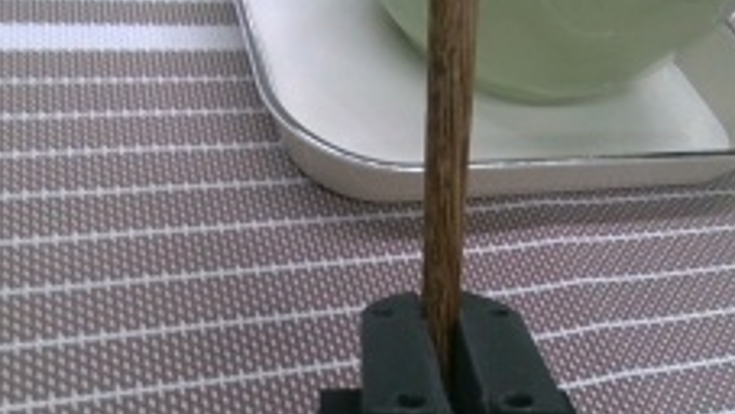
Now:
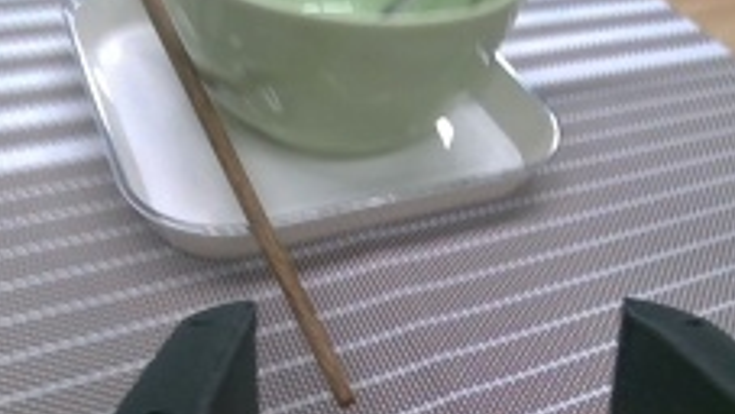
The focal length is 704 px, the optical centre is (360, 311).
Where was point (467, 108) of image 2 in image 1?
[669, 68]
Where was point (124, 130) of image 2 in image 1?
[259, 23]
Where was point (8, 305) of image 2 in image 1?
[101, 215]
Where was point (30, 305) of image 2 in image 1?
[128, 220]
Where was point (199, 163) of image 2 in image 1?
[345, 78]
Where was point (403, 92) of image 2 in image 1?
[635, 26]
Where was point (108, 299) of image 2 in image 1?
[224, 228]
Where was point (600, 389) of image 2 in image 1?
out of view
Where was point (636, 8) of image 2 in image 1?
out of view
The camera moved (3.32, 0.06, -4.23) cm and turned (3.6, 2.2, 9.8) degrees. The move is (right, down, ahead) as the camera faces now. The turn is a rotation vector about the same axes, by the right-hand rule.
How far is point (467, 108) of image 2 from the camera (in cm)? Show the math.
Match in image 1: (669, 68)
Lens distortion: small
Corrected for the turn = (669, 68) rotated by (-3.6, -2.2, -9.8) degrees = (591, 75)
Shift in x = 591 - 467 = 124 px
Pixels from centre = 591 - 360 = 231 px
Depth = (focal length * move right - pixels from centre * move ahead) / shift = (704 * 3.32 - 231 * (-4.23)) / 124 = (2337.28 - (-977.13)) / 124 = 3314.41 / 124 = 26.7 cm
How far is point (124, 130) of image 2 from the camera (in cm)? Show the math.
Match in image 1: (259, 23)
Lens distortion: small
Corrected for the turn = (259, 23) rotated by (-3.6, -2.2, -9.8) degrees = (191, 94)
Shift in x = 191 - 124 = 67 px
Pixels from centre = 191 - 360 = -169 px
Depth = (focal length * move right - pixels from centre * move ahead) / shift = (704 * 3.32 - (-169) * (-4.23)) / 67 = (2337.28 - 714.87) / 67 = 1622.41 / 67 = 24.2 cm
